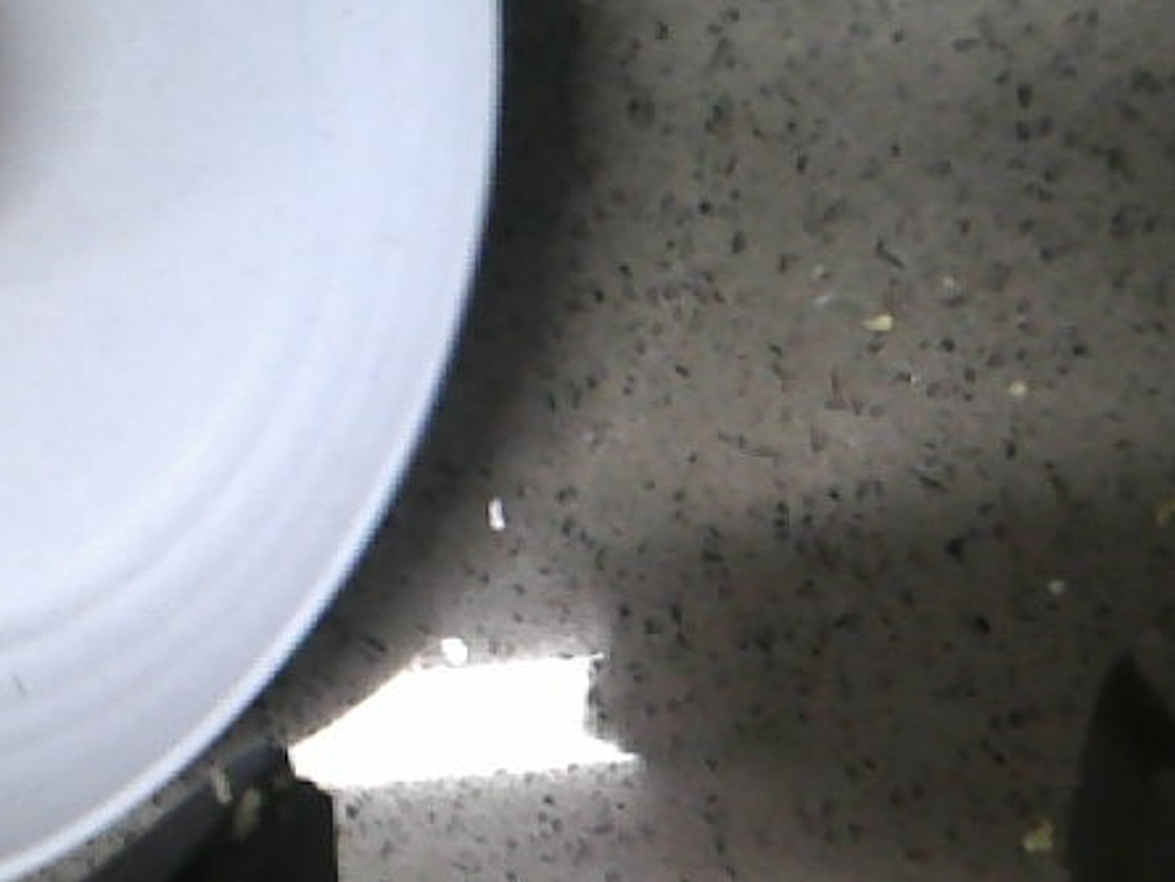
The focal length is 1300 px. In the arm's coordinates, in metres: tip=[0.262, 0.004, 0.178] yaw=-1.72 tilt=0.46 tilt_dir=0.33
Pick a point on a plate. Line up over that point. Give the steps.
Plate: pixel (143, 320)
Spot straight below the gripper: (801, 726)
Error right in the picture ~ -0.096 m
Error up in the picture ~ 0.060 m
Picture right, in the arm's axes = (cos(yaw), sin(yaw)) = (cos(-1.72), sin(-1.72)) = (-0.149, -0.989)
Picture up, in the arm's axes = (-sin(yaw), cos(yaw)) = (0.989, -0.149)
Move = error right * picture right + error up * picture up = -0.096 * (-0.149, -0.989) + 0.060 * (0.989, -0.149) = (0.074, 0.086) m
Goal = tip + move = (0.262, 0.004) + (0.074, 0.086) = (0.336, 0.090) m
Length of the move = sqrt(0.074**2 + 0.086**2) = 0.113 m
Lined up already (within 0.02 m)? 0.113 >= 0.02, so no
